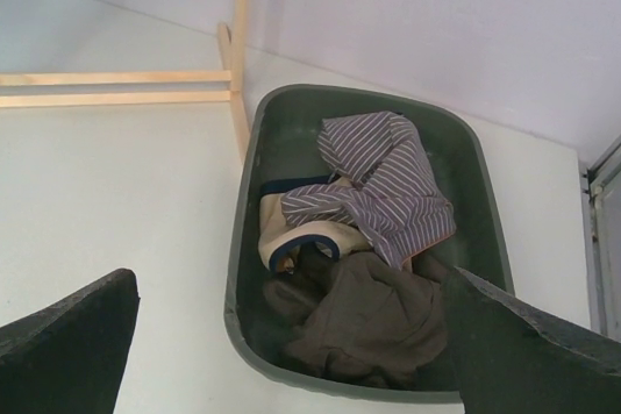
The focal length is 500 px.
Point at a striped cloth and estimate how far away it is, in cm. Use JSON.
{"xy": [394, 206], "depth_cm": 45.5}
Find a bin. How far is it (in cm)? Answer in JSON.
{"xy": [299, 105], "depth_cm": 57.8}
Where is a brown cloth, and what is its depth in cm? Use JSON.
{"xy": [364, 307], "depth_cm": 41.1}
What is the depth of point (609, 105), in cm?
61.1
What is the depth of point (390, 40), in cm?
63.6
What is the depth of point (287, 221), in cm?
46.2
